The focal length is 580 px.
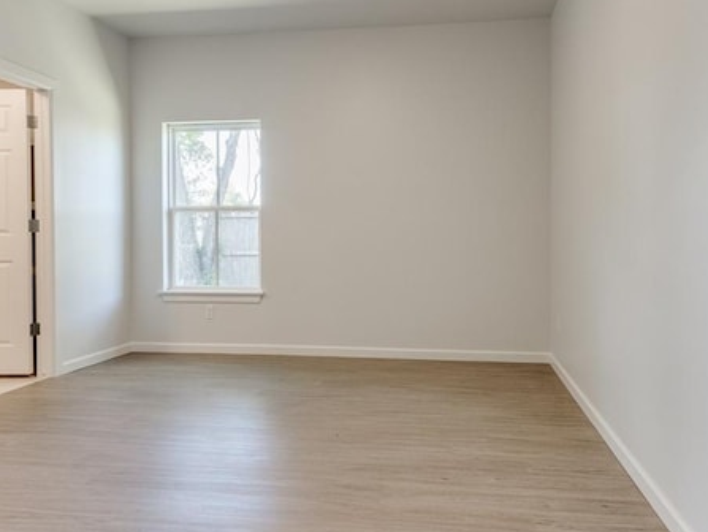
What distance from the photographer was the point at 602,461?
2.64 meters

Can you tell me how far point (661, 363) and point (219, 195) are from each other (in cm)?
398

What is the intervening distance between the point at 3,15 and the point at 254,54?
1967 millimetres

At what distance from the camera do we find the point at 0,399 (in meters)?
3.65

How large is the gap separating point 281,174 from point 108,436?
2706 millimetres

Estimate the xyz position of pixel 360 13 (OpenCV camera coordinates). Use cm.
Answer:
(5, -199, 449)

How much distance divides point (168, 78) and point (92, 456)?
3.57 meters

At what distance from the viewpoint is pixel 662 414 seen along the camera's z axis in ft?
6.91

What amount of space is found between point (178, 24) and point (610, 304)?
158 inches

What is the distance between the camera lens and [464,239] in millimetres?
4849

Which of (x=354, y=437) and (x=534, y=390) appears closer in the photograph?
(x=354, y=437)

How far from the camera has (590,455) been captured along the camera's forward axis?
2724mm

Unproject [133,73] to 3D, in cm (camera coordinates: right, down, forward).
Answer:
(-200, -175, 515)

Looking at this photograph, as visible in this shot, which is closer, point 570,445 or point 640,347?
point 640,347

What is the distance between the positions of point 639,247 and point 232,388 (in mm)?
2694

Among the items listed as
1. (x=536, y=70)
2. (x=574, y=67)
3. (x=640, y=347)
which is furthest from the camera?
(x=536, y=70)

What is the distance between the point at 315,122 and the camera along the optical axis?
496 centimetres

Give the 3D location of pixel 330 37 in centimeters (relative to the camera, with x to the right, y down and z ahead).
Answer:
(-21, -197, 489)

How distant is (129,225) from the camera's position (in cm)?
521

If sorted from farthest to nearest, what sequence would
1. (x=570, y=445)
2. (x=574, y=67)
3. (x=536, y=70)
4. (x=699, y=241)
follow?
(x=536, y=70) → (x=574, y=67) → (x=570, y=445) → (x=699, y=241)

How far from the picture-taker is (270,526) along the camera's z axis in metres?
2.04

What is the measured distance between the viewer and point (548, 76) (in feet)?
15.3
